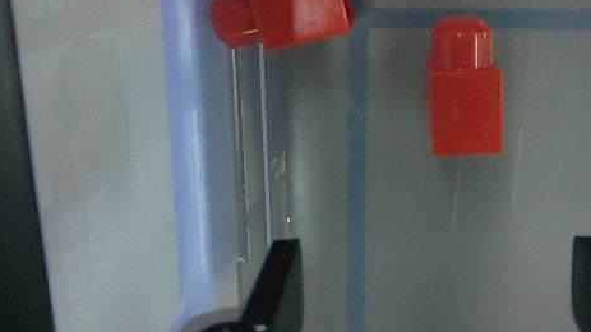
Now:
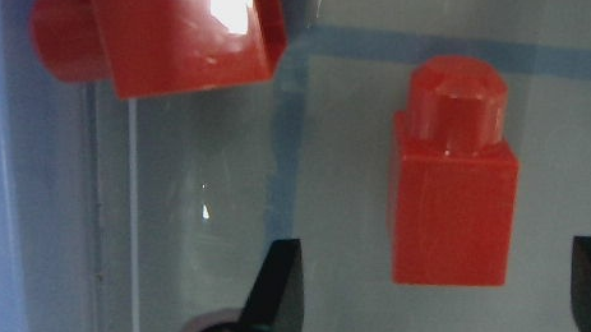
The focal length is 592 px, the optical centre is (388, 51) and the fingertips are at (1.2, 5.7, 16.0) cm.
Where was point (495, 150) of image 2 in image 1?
[487, 65]
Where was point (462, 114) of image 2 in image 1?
[465, 45]
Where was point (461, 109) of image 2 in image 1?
[464, 42]
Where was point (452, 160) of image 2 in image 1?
[461, 73]
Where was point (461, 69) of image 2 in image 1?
[463, 21]
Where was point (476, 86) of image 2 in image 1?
[473, 28]
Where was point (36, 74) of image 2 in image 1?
[212, 47]
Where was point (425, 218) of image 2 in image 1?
[448, 110]
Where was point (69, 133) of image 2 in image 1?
[226, 85]
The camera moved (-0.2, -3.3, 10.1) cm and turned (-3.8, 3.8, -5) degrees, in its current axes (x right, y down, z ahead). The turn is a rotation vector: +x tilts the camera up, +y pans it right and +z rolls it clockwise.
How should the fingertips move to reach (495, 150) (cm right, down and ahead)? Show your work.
In image 1: (487, 65)
Lens distortion: small
With the camera's turn undone = (487, 65) rotated by (3.8, -3.8, 5) degrees = (447, 33)
Parallax in y = 33 - 150 = -117 px
Pixels from centre = 33 - 51 = -18 px
Depth = (focal length * move down - pixels from centre * move ahead) / parallax = (592 * (-3.3) - (-18) * 10.1) / (-117) = (-1953.6 - (-181.8)) / (-117) = -1771.8 / (-117) = 15.1 cm
Right of the camera = (x - centre x) * depth / focal length = (495 - 388) * 15.1 / 592 = 2.7 cm
Down from the camera = (y - centre y) * depth / focal length = (150 - 51) * 15.1 / 592 = 2.5 cm
Offset = (right, down, depth) - fingertips = (2.7, 2.5, 15.1) - (1.2, 5.7, 16.0) = (1.5, -3.2, -0.9) cm
Between the fingers? no
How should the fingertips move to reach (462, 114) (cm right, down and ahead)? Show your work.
In image 1: (465, 45)
Lens distortion: small
With the camera's turn undone = (465, 45) rotated by (3.8, -3.8, 5) degrees = (427, 11)
Parallax in y = 11 - 114 = -103 px
Pixels from centre = 11 - 51 = -40 px
Depth = (focal length * move down - pixels from centre * move ahead) / parallax = (592 * (-3.3) - (-40) * 10.1) / (-103) = (-1953.6 - (-404)) / (-103) = -1549.6 / (-103) = 15.0 cm
Right of the camera = (x - centre x) * depth / focal length = (462 - 388) * 15.0 / 592 = 1.9 cm
Down from the camera = (y - centre y) * depth / focal length = (114 - 51) * 15.0 / 592 = 1.6 cm
Offset = (right, down, depth) - fingertips = (1.9, 1.6, 15.0) - (1.2, 5.7, 16.0) = (0.7, -4.1, -1.0) cm
Between the fingers? no
